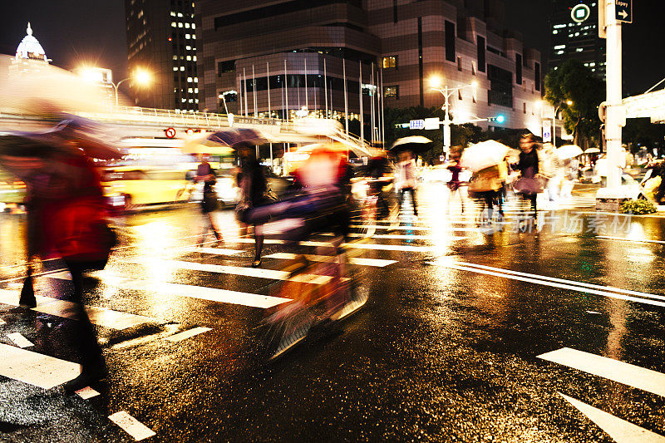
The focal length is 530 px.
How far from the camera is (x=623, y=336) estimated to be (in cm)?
481

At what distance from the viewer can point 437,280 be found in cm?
736

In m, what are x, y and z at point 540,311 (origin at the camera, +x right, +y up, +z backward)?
(2.23, -0.96, -5.68)

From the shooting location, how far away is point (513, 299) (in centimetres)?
620

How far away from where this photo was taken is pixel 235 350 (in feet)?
15.5

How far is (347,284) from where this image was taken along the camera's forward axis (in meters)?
7.12

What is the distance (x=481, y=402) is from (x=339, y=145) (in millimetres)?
3813

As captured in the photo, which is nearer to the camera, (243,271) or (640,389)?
(640,389)

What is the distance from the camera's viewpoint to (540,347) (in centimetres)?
458

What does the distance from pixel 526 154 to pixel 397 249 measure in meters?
4.84

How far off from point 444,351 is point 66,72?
4276mm

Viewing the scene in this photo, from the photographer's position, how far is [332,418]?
133 inches

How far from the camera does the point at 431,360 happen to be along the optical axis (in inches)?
171

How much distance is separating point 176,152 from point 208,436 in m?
23.4

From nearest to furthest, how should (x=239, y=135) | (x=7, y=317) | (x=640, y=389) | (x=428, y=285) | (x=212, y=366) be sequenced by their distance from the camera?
1. (x=640, y=389)
2. (x=212, y=366)
3. (x=7, y=317)
4. (x=428, y=285)
5. (x=239, y=135)

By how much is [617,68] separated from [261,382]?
52.8ft

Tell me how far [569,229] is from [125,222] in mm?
14195

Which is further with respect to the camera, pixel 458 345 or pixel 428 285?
pixel 428 285

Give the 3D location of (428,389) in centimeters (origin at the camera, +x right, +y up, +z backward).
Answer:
(68, -119, -377)

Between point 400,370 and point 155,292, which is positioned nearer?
point 400,370

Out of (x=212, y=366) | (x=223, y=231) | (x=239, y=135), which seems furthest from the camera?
(x=223, y=231)

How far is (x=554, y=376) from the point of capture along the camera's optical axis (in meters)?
3.93

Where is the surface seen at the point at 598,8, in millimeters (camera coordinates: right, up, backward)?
(7955, 6354, -15867)
